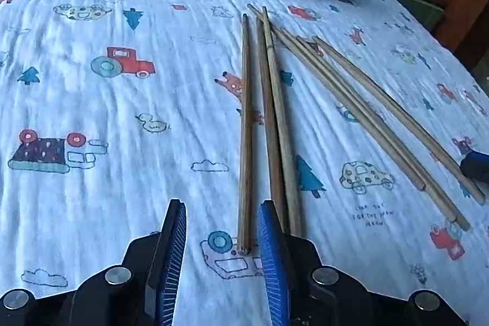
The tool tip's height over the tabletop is 44 millimeters.
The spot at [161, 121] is 0 millimeters above the tabletop.
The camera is 159 millimeters above the tabletop.
